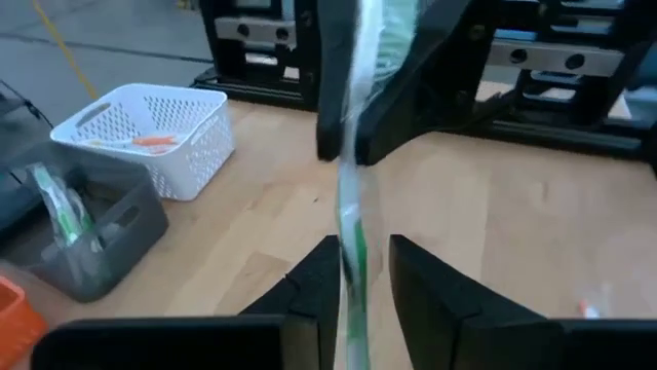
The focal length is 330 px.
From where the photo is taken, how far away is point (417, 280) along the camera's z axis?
7.8 cm

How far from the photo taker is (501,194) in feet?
1.33

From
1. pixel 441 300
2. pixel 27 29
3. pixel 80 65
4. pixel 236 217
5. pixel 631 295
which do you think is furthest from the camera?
pixel 27 29

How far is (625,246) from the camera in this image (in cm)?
34.1

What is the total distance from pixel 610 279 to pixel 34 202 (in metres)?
0.66

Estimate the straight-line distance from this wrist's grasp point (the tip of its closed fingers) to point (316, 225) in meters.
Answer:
0.28

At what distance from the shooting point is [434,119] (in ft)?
0.45

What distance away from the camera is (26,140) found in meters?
2.20

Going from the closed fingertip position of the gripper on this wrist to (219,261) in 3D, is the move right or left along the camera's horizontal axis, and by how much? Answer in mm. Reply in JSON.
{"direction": "left", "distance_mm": 133}

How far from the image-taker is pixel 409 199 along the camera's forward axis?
0.41m

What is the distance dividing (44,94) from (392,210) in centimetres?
342.2

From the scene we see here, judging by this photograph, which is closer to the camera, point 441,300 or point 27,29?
point 441,300

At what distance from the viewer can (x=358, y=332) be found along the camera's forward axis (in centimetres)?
10.7

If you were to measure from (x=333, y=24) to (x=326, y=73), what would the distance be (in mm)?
25

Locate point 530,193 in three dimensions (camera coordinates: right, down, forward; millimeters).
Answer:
(243, 6, 403)

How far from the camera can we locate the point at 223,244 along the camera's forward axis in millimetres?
382

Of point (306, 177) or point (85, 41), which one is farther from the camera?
point (85, 41)

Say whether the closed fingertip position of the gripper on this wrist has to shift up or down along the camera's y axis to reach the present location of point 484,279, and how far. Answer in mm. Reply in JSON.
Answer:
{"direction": "down", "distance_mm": 70}

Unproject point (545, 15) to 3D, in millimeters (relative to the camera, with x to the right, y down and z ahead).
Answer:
(84, -67, 128)

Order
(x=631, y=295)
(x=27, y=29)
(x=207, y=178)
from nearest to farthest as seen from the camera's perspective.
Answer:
(x=631, y=295), (x=207, y=178), (x=27, y=29)

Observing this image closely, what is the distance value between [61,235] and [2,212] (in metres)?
0.10

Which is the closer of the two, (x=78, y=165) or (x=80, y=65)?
(x=78, y=165)

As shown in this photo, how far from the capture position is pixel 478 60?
0.12m

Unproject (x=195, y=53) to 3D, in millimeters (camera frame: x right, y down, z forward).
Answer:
(-1257, -1245, 3063)

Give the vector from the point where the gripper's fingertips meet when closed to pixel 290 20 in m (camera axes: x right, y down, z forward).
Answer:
(-0.030, -0.099, 0.047)

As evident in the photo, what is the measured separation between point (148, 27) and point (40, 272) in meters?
4.34

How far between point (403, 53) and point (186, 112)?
484 millimetres
